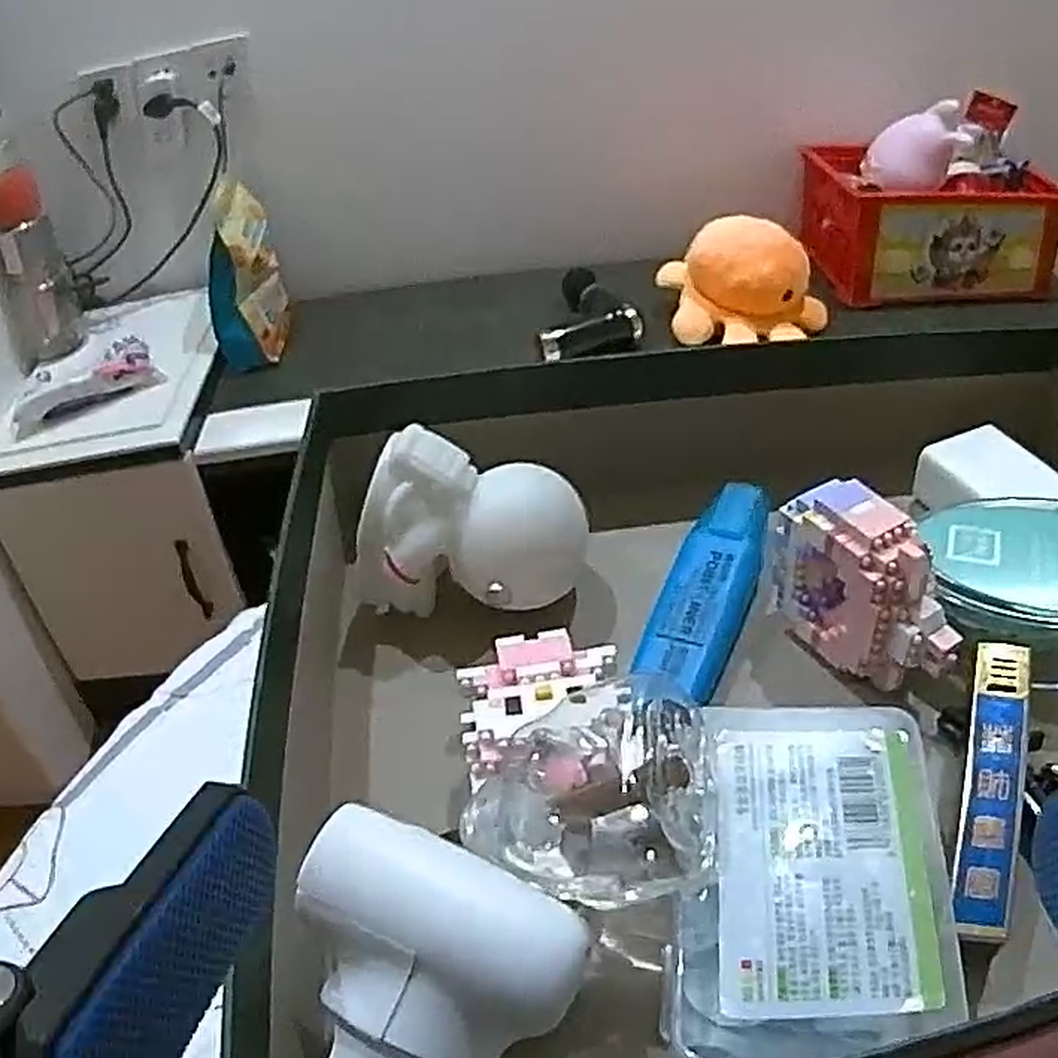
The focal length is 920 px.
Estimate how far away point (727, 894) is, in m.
0.18
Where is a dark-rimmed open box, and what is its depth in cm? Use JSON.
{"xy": [275, 643], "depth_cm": 21.0}
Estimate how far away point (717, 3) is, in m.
1.08
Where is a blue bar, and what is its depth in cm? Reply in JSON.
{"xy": [706, 608], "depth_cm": 27.0}
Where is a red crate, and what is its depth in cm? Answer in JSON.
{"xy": [936, 220], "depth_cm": 109.4}
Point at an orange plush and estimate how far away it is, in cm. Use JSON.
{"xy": [742, 276], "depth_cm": 101.3}
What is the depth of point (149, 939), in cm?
7.7
